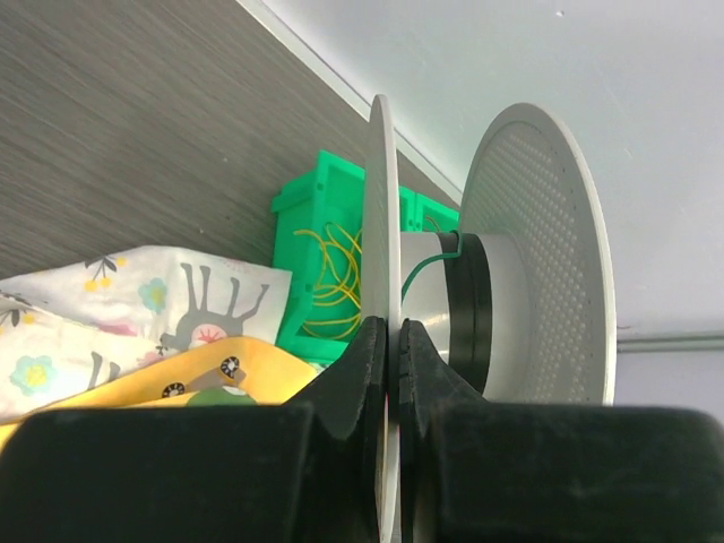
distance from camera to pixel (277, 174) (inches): 19.4
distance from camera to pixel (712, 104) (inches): 18.4
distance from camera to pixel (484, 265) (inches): 7.5
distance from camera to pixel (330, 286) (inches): 19.8
